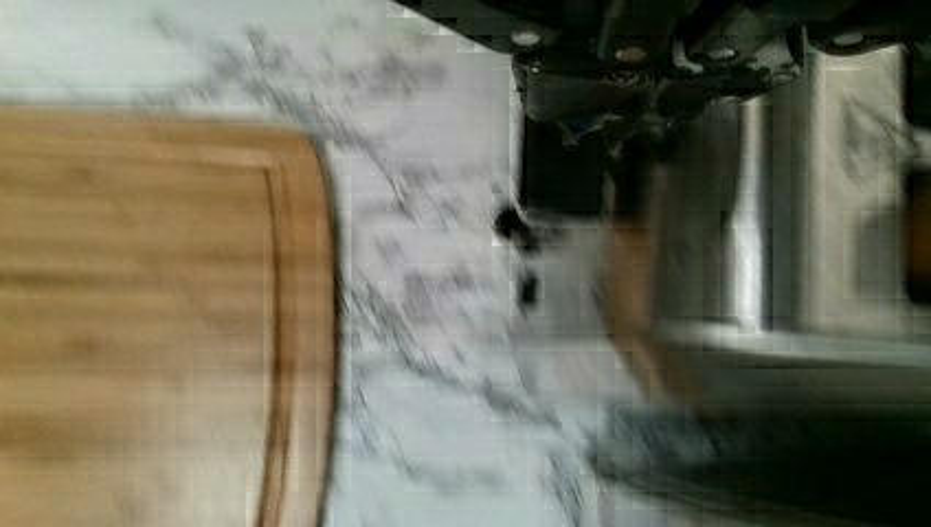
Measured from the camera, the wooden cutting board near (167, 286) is 0.30 m away.
